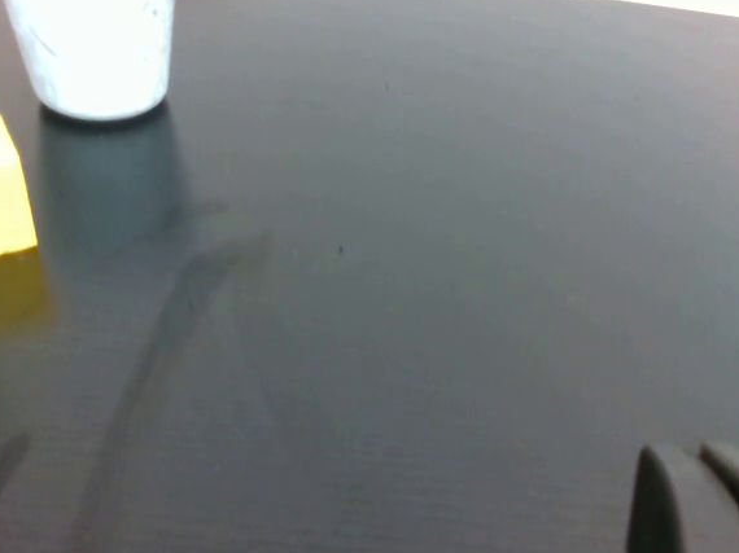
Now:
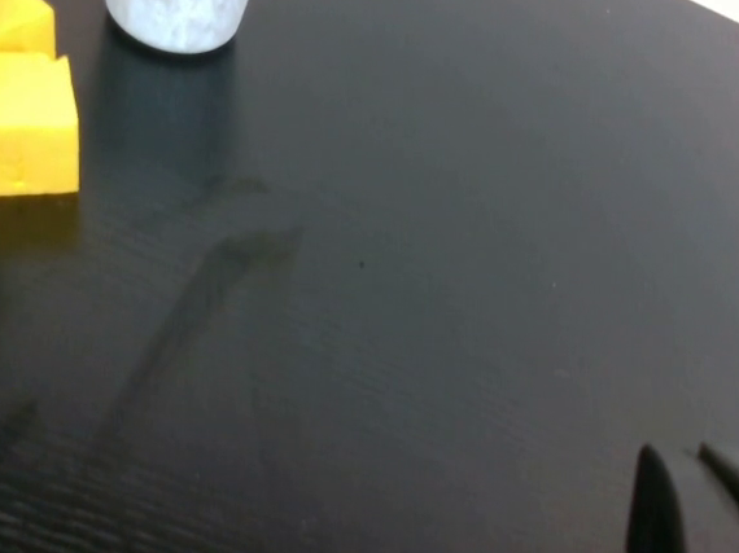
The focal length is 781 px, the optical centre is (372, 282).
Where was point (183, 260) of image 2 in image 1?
[157, 281]
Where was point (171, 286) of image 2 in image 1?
[150, 304]
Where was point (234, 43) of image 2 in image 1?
[165, 104]
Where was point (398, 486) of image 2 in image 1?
[435, 430]
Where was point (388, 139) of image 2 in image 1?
[335, 147]
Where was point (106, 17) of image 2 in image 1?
[40, 108]
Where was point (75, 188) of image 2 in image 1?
[34, 242]
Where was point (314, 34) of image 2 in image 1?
[241, 83]
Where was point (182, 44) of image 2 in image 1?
[115, 111]
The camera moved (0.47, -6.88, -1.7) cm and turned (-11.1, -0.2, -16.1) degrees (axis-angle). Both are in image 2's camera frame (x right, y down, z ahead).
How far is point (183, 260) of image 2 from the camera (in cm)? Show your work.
Match in image 1: (157, 281)
Lens distortion: small
Without the rotation = (157, 281) rotated by (11.1, 0.2, 16.1) degrees = (185, 68)
Disparity in y = 68 - 260 = -192 px
Pixels from centre = 68 - 282 = -214 px
Depth = (focal length * move down - pixels from centre * move ahead) / disparity = (781 * (-6.88) - (-214) * (-1.7)) / (-192) = (-5373.28 - 363.8) / (-192) = -5737.08 / (-192) = 29.9 cm
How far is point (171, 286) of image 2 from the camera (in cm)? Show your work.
Match in image 1: (150, 304)
Lens distortion: small
Without the rotation = (150, 304) rotated by (11.1, 0.2, 16.1) degrees = (172, 90)
Disparity in y = 90 - 286 = -196 px
Pixels from centre = 90 - 282 = -192 px
Depth = (focal length * move down - pixels from centre * move ahead) / disparity = (781 * (-6.88) - (-192) * (-1.7)) / (-196) = (-5373.28 - 326.4) / (-196) = -5699.68 / (-196) = 29.1 cm
